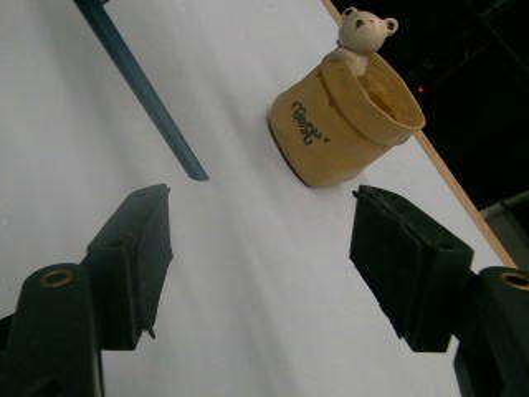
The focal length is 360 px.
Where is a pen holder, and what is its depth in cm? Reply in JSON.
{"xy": [344, 124], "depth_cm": 22.5}
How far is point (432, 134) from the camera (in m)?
1.647
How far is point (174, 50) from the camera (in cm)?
26.7
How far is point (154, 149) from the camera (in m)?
0.208
